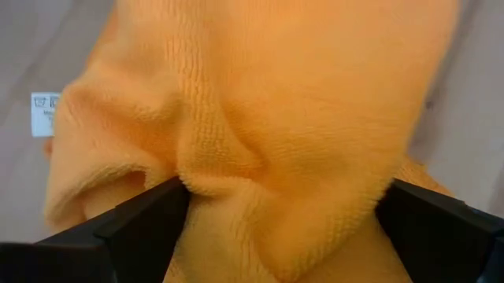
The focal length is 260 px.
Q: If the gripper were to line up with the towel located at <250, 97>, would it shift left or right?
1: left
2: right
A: 1
